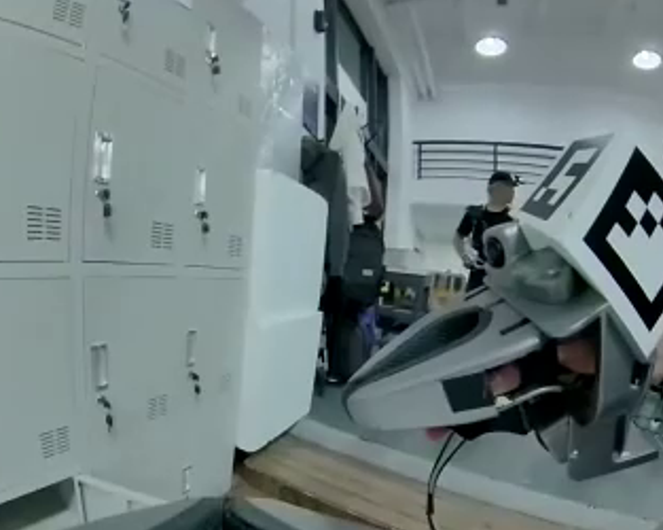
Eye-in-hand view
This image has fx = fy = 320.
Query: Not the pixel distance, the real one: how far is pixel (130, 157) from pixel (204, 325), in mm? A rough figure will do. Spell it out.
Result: Five hundred six millimetres.
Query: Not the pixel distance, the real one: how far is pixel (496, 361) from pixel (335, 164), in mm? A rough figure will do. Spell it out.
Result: One thousand eight hundred seventy millimetres.
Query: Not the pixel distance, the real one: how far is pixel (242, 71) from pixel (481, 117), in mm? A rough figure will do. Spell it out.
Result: Seven thousand five hundred twenty-four millimetres.
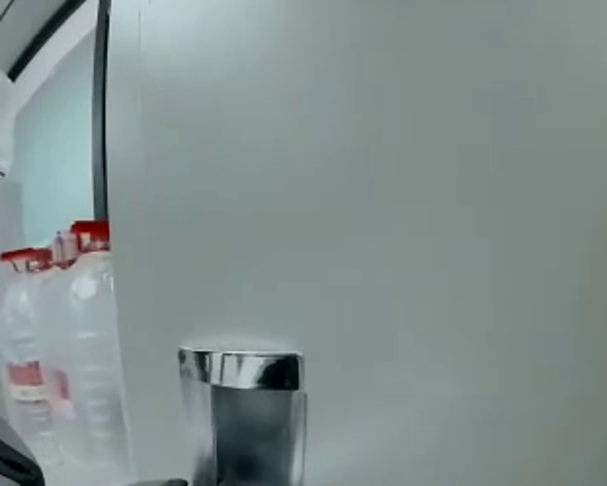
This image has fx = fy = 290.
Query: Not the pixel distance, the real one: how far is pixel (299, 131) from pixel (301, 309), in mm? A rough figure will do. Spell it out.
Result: Fifty-six millimetres.
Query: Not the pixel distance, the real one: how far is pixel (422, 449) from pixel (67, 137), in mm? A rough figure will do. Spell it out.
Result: One thousand nine hundred sixty-eight millimetres.
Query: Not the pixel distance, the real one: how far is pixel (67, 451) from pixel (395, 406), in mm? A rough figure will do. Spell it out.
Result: Six hundred forty-eight millimetres.
